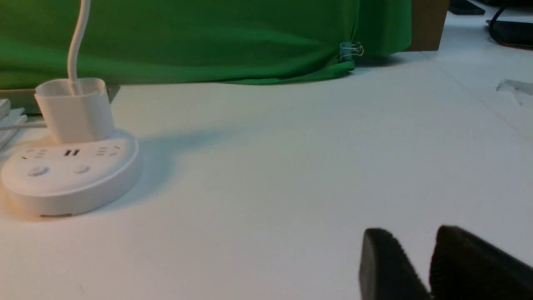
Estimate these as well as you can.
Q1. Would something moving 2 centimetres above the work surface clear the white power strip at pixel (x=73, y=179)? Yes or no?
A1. no

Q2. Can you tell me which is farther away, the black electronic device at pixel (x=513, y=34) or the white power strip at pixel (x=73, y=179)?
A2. the black electronic device

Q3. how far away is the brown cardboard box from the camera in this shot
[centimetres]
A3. 70.6 centimetres

